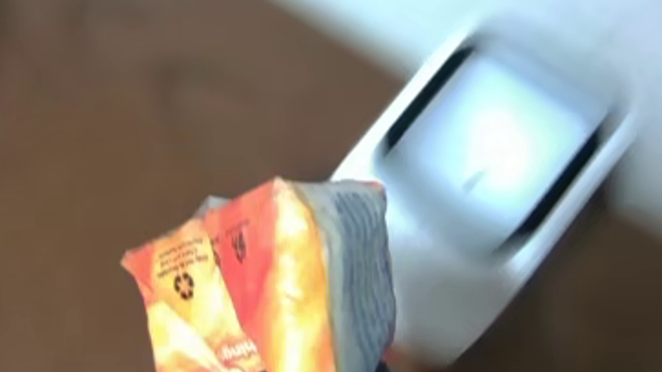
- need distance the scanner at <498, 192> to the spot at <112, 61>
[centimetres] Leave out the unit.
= 23.7
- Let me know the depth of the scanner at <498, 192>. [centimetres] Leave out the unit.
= 23.9
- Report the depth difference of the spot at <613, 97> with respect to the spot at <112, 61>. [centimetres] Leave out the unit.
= -9.7
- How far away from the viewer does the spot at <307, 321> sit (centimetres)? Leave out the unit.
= 7.6
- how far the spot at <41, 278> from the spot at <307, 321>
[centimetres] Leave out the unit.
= 23.8
